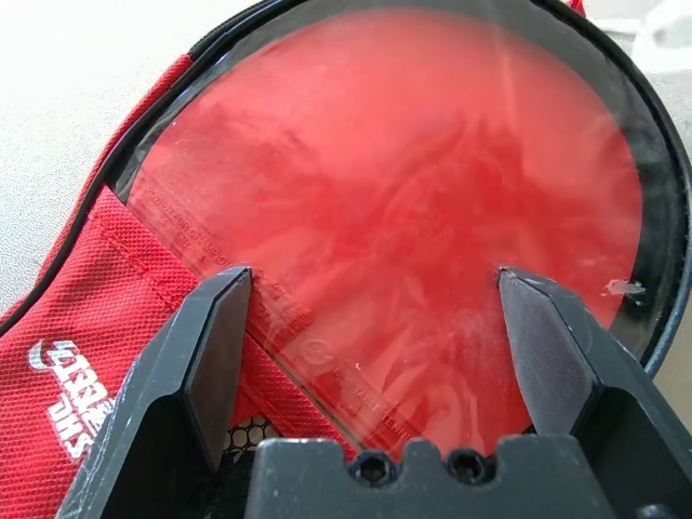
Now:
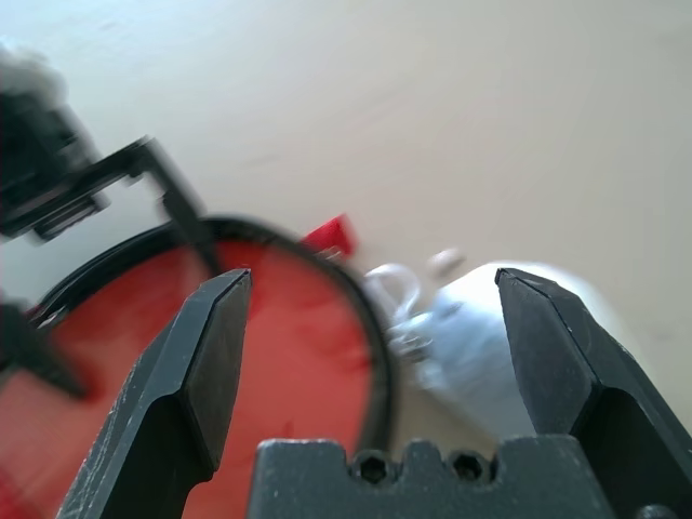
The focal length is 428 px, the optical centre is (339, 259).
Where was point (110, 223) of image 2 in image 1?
out of view
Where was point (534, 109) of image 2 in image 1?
out of view
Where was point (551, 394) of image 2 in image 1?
on the gripper
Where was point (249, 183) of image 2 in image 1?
out of view
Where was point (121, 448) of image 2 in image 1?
on the gripper
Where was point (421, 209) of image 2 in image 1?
out of view
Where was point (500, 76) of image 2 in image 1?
out of view
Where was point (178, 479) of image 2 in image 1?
on the gripper
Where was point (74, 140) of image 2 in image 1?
out of view
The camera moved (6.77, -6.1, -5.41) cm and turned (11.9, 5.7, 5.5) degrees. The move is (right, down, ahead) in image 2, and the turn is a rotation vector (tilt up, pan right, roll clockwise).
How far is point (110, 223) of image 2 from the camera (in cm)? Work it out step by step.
Same point in image 1: out of view, so can't triangulate
Estimated depth ≈ 24.9 cm
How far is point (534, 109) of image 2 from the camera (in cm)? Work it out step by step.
Same point in image 1: out of view, so can't triangulate
Estimated depth ≈ 30.4 cm
